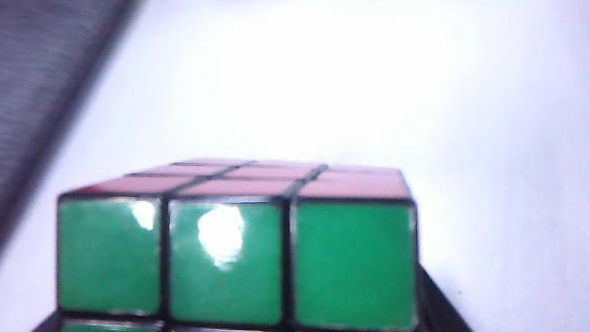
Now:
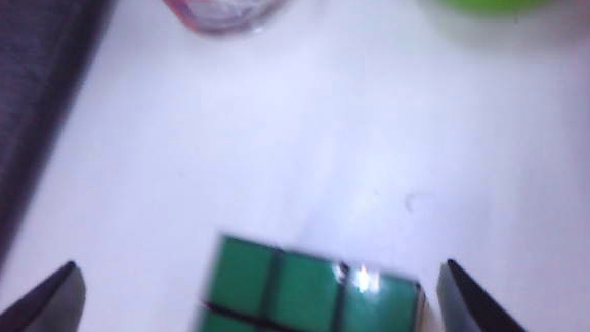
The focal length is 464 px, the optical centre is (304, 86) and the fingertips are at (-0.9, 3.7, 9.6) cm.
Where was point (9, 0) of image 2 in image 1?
out of view
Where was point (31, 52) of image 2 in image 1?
[82, 12]
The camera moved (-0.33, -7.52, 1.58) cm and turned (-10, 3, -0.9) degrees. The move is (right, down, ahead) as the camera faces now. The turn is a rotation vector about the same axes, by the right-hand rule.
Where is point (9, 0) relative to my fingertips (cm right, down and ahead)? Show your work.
In image 1: out of view, so can't triangulate
Depth ≈ 25.8 cm
Right of the camera = (x - centre x) × depth / focal length = (9 - 304) × 25.8 / 464 = -16.4 cm
Down from the camera = (y - centre y) × depth / focal length = (0 - 86) × 25.8 / 464 = -4.8 cm
From the fingertips = (right, down, depth) - fingertips = (-16.4, -4.8, 25.8) - (-0.9, 3.7, 9.6) = (-15.5, -8.5, 16.2) cm
Between the fingers? no
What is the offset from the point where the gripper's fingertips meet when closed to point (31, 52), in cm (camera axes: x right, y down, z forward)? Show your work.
In image 1: (82, 12)
Lens distortion: small
With the camera's turn undone = (82, 12) rotated by (10, -3, 0.9) degrees = (42, -82)
Parallax in y = -82 - 52 = -134 px
Pixels from centre = -82 - 86 = -168 px
Depth = (focal length × move down - pixels from centre × move ahead) / parallax = (464 × (-7.52) - (-168) × 1.58) / (-134) = (-3489.28 - (-265.44)) / (-134) = -3223.84 / (-134) = 24.1 cm
Right of the camera = (x - centre x) × depth / focal length = (31 - 304) × 24.1 / 464 = -14.2 cm
Down from the camera = (y - centre y) × depth / focal length = (52 - 86) × 24.1 / 464 = -1.8 cm
From the fingertips = (right, down, depth) - fingertips = (-14.2, -1.8, 24.1) - (-0.9, 3.7, 9.6) = (-13.3, -5.5, 14.5) cm
Between the fingers? no
